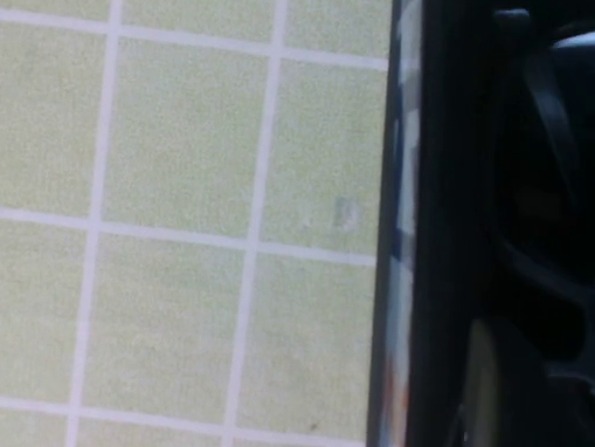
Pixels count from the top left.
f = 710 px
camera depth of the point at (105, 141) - 0.18 m.
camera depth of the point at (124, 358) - 0.18 m.
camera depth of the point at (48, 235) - 0.18 m.
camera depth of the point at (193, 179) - 0.18 m.
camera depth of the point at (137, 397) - 0.18 m.
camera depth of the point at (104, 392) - 0.18 m.
